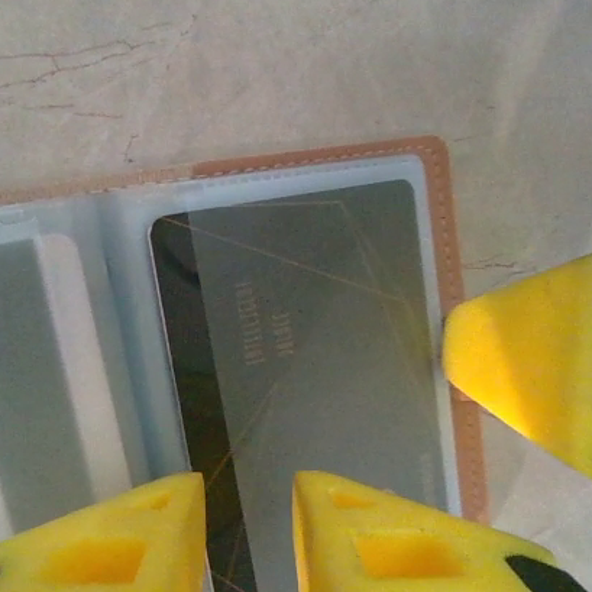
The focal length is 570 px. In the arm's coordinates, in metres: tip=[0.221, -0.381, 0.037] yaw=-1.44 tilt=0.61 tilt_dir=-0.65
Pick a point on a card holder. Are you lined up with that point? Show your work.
Card holder: pixel (2, 336)
Spot straight below the gripper: (233, 490)
Error right in the image ≈ -0.037 m
Error up in the image ≈ 0.028 m
Image right, in the arm's axes = (cos(yaw), sin(yaw)) = (cos(-1.44), sin(-1.44)) = (0.130, -0.991)
Image up, in the arm's axes = (-sin(yaw), cos(yaw)) = (0.991, 0.130)
Move = error right * image right + error up * image up = -0.037 * (0.130, -0.991) + 0.028 * (0.991, 0.130) = (0.023, 0.040) m
Goal = tip + move = (0.221, -0.381) + (0.023, 0.040) = (0.244, -0.341) m
Distance to move = sqrt(0.023^2 + 0.040^2) = 0.046 m
Lined up (within 0.02 m)? 0.046 >= 0.02, so no
